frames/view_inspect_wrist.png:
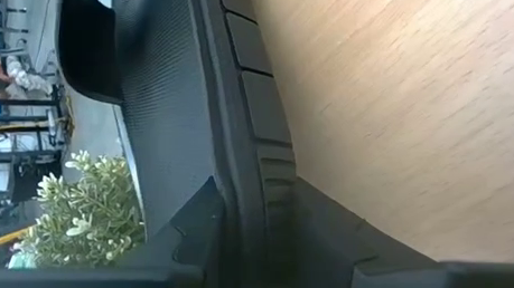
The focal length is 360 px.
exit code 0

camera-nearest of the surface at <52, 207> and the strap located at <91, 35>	the strap located at <91, 35>
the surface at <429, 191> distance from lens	10.9 cm
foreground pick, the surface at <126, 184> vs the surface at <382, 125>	the surface at <382, 125>
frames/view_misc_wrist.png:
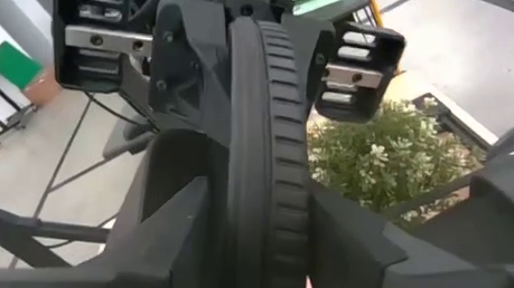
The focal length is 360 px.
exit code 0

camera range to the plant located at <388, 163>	37.3 cm
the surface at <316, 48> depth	18.6 cm
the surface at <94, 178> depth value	304.8 cm
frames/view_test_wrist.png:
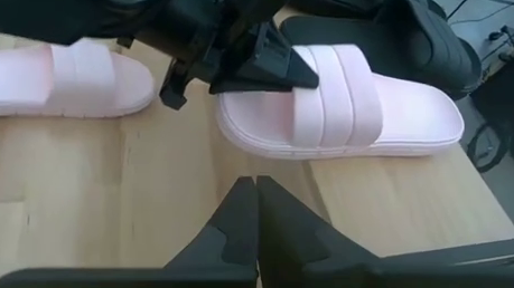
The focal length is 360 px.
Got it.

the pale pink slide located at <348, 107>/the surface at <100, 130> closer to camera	the pale pink slide located at <348, 107>
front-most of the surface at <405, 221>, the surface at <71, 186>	the surface at <405, 221>
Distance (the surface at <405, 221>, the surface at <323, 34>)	20.0 cm
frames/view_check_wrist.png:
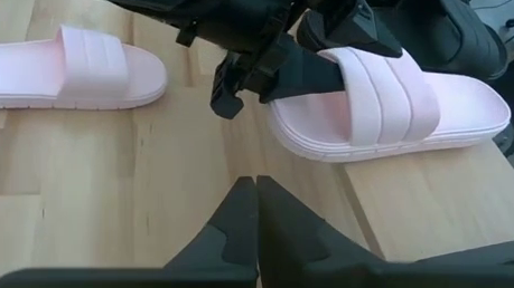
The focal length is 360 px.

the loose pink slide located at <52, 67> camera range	39.2 cm
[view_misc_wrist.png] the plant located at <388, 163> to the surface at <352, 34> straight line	19.8 cm
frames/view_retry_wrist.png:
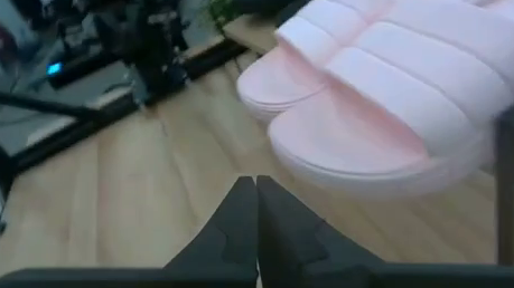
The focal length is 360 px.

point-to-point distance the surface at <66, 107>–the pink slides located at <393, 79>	68.5 cm
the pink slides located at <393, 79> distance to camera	19.6 cm
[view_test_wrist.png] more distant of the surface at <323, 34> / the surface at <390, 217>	the surface at <323, 34>
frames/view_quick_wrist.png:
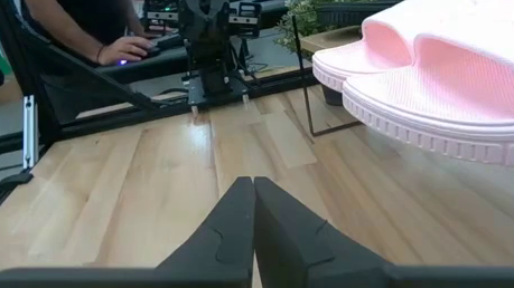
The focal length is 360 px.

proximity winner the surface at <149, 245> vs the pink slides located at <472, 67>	the pink slides located at <472, 67>
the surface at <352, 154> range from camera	49.2 cm
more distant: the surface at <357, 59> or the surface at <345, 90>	the surface at <357, 59>
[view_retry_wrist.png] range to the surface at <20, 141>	75.2 cm
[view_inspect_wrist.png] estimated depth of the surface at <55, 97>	430.1 cm
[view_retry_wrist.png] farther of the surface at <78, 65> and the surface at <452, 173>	the surface at <78, 65>
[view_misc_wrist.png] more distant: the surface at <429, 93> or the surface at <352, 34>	the surface at <429, 93>
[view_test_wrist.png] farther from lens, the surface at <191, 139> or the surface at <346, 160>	the surface at <191, 139>
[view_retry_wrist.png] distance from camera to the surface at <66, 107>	70.2 cm
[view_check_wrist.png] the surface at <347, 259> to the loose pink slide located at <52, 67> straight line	42.8 cm
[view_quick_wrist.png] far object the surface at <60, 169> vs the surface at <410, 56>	the surface at <60, 169>
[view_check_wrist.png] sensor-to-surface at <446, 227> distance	30.3 cm
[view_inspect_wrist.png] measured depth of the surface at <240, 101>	10.3 cm
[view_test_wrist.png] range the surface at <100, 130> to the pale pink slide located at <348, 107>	29.2 cm
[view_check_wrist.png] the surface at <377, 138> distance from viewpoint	28.7 cm
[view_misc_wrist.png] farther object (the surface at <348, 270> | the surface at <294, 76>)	the surface at <294, 76>
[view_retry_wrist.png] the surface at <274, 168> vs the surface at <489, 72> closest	the surface at <489, 72>
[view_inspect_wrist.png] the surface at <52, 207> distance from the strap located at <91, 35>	13.4 cm
